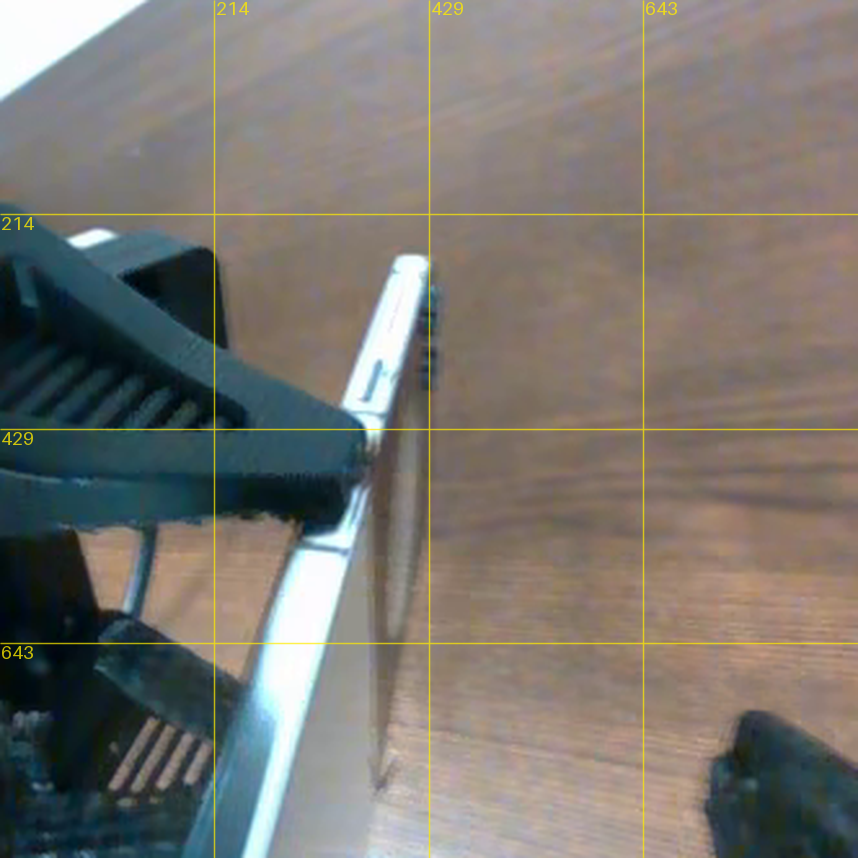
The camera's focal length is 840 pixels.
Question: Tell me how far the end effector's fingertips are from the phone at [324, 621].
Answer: approx. 0.016 m

